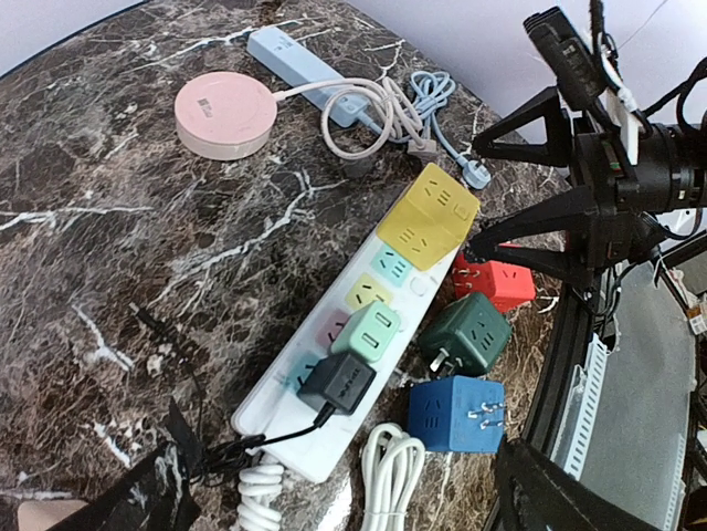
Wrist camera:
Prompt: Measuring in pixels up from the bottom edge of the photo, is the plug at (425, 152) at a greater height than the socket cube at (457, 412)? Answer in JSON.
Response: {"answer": "yes"}

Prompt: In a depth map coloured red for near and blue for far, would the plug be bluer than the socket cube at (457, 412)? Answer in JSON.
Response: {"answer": "yes"}

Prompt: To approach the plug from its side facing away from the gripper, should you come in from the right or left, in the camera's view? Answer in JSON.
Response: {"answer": "right"}

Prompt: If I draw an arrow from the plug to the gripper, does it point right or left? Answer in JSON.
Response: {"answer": "left"}

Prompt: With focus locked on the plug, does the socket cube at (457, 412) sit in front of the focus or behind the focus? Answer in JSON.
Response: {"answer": "in front of the focus"}

